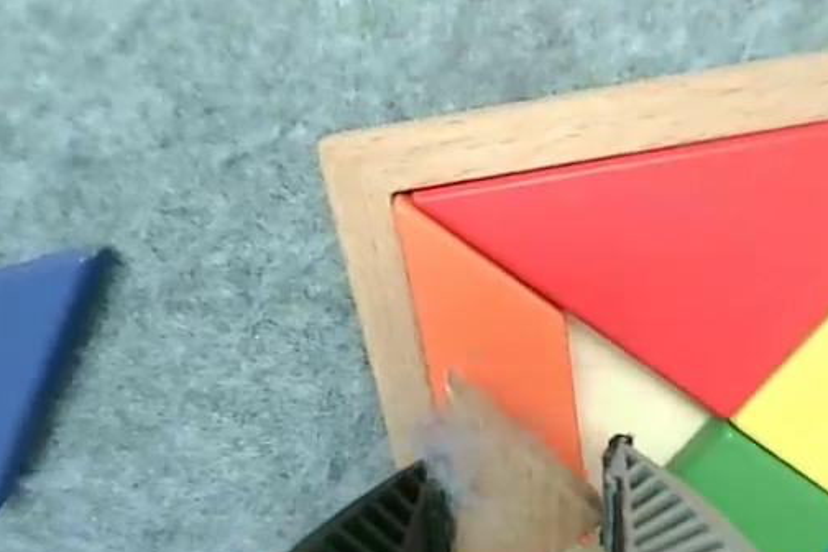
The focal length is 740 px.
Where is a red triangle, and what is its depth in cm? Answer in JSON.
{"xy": [707, 257], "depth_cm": 12.4}
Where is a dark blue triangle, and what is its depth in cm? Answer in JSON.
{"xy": [27, 308], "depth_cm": 13.0}
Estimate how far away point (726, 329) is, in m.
0.129
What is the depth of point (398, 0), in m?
0.118
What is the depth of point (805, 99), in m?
0.115
